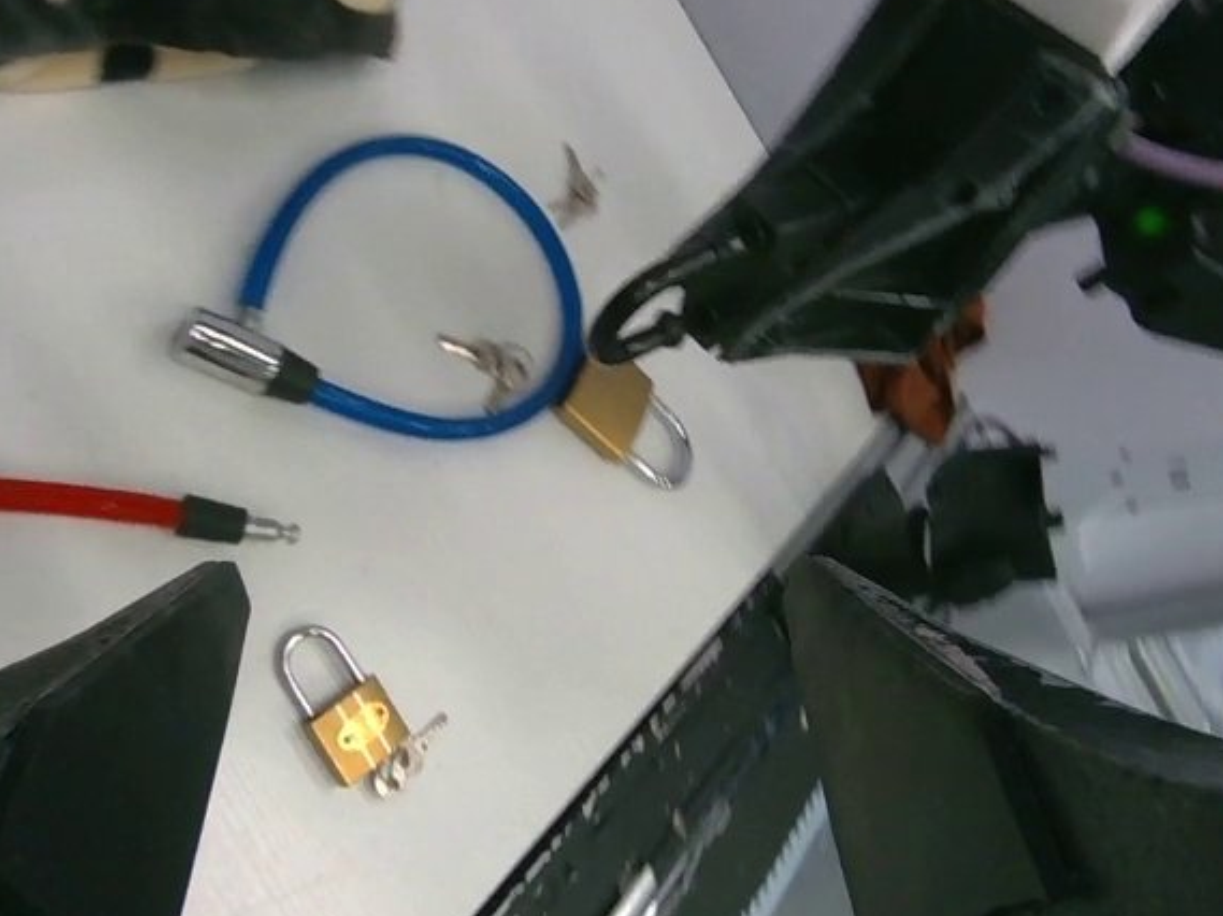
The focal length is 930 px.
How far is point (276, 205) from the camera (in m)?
0.457
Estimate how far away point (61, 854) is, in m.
0.087
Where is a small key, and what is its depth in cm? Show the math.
Position in the image: (403, 764)
Opposite edges: (377, 793), (446, 719)
Span in pixels = sqrt((446 - 377)^2 + (793 - 719)^2) = 101 px
Physical span ≈ 4.5 cm
Depth = focal length * physical span / span in pixels = 930 * 4.5 / 101 = 41.4 cm
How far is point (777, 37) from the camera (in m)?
0.825
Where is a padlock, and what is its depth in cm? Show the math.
Position in the image: (357, 727)
Opposite edges: (296, 631), (379, 764)
Span in pixels = sqrt((379 - 296)^2 + (764 - 631)^2) = 157 px
Physical span ≈ 6.6 cm
Depth = focal length * physical span / span in pixels = 930 * 6.6 / 157 = 39.1 cm
